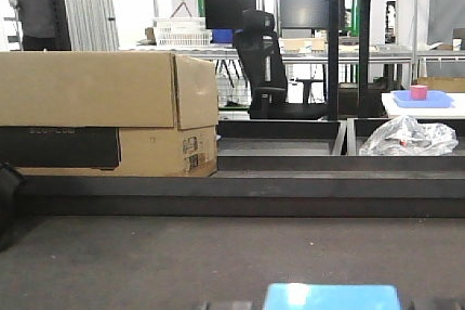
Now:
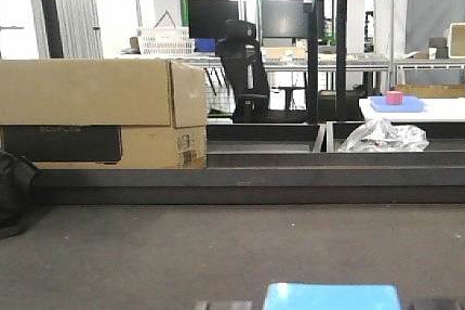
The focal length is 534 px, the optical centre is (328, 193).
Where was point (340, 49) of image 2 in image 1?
[362, 41]
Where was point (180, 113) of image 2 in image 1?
[185, 113]
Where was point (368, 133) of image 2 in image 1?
[392, 132]
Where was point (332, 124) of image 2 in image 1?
[353, 120]
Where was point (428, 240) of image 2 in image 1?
out of view
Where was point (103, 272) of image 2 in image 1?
[89, 303]
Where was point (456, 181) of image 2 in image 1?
out of view
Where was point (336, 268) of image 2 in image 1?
hidden
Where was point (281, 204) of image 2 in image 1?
[298, 217]
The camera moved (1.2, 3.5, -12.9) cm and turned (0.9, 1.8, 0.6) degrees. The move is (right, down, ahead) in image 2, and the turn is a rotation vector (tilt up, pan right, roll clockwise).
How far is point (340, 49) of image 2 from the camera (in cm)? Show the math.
Same point in image 1: (362, 41)
Lens distortion: small
Corrected for the turn = (362, 41) rotated by (-0.9, -1.8, -0.6) degrees = (344, 50)
Parallax in x = 344 - 340 = 4 px, too small to triangulate
Depth ≈ 195.3 cm
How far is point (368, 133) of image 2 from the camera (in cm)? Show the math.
Same point in image 1: (392, 132)
Lens distortion: small
Corrected for the turn = (392, 132) rotated by (-0.9, -1.8, -0.6) degrees = (374, 140)
Parallax in y = 140 - 133 = 7 px, too small to triangulate
Depth ≈ 179.9 cm
